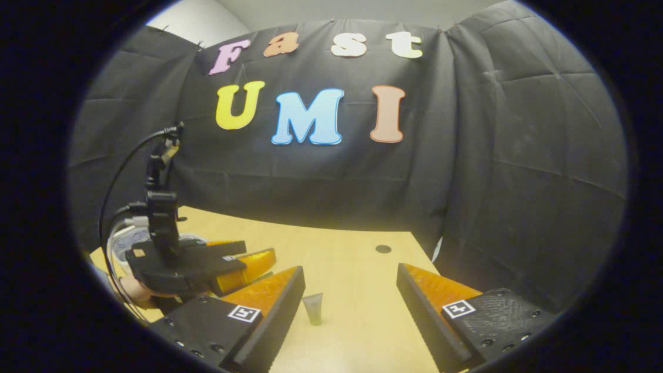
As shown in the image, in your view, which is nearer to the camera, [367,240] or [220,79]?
[367,240]

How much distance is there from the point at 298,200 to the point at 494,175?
2.896 feet

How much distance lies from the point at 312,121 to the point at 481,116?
793 millimetres

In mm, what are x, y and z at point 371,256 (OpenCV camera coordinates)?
(124, 254, 552)

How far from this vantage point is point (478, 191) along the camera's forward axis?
23.85 inches

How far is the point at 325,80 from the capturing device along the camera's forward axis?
2.681 feet

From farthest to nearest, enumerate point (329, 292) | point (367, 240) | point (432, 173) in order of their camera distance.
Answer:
1. point (432, 173)
2. point (367, 240)
3. point (329, 292)

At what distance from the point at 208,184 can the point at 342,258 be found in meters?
0.890

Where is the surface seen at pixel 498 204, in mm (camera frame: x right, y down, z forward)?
(627, 83, 503)

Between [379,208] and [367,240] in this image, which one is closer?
[367,240]

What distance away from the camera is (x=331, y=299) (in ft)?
1.222

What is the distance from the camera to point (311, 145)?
0.860m

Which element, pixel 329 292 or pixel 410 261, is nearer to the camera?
pixel 329 292

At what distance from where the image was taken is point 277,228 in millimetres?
716

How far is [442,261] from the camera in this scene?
0.749 meters

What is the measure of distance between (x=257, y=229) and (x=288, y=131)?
0.534 metres

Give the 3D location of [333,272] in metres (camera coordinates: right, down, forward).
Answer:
(0.001, 0.274, 0.477)

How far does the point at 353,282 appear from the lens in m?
0.437

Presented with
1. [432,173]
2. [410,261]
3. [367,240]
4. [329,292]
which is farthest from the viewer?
[432,173]

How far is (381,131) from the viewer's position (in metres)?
0.808

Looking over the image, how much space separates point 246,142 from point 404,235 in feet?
2.960

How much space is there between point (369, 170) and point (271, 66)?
88.5 centimetres

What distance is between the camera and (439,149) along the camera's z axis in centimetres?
75.7
